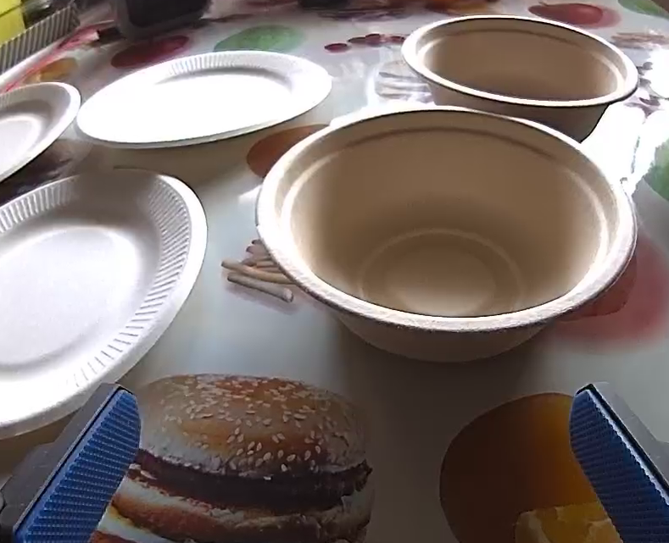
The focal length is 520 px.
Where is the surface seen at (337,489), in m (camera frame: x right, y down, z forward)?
(0.001, 0.066, 0.148)

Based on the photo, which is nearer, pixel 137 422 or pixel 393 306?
pixel 137 422

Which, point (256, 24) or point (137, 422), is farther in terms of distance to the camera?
point (256, 24)

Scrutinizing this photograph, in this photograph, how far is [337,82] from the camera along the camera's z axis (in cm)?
35.9

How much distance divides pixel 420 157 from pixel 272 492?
0.150 meters

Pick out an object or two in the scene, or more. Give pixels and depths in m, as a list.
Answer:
- large tan bowl [445, 229]: 0.225 m

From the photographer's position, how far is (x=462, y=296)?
7.91 inches

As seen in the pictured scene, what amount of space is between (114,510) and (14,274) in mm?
152

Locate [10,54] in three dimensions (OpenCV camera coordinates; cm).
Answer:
(-43.4, -27.9, 55.2)

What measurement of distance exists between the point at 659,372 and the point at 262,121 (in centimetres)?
23.4

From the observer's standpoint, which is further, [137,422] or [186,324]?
[186,324]

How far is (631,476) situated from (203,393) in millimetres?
143

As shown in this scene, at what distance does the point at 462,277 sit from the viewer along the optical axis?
0.209 metres

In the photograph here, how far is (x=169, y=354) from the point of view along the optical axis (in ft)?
0.635

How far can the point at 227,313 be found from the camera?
0.679 ft

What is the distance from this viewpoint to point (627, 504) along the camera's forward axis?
0.078 meters

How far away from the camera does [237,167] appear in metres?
0.285

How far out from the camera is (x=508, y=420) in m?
0.158
